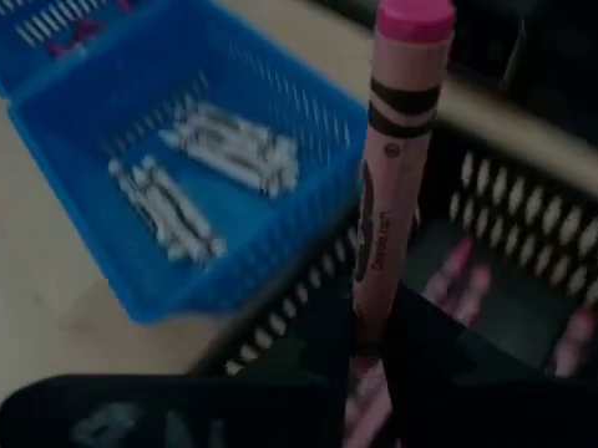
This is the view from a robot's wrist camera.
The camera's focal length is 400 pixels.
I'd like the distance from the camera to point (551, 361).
5.6 in
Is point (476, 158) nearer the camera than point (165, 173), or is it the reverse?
point (476, 158)
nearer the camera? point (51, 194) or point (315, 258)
point (315, 258)
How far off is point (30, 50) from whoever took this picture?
12.2 in
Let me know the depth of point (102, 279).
8.5 in
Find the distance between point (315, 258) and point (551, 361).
3.8 in
